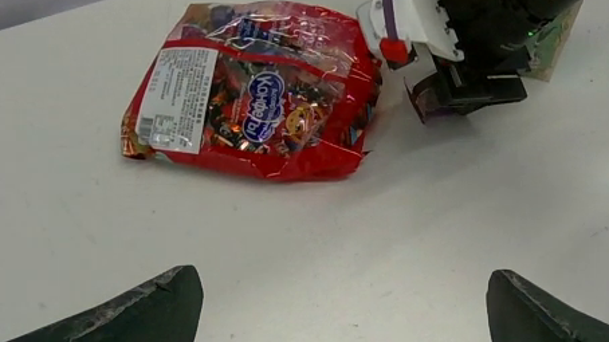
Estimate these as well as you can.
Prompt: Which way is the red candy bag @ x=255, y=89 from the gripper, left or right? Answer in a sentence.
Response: In the photo, the red candy bag @ x=255, y=89 is found to the left of the gripper.

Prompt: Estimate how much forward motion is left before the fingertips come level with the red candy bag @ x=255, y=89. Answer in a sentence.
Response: The forward distance from the fingertips along the tool axis to the red candy bag @ x=255, y=89 is 31.5 centimeters.

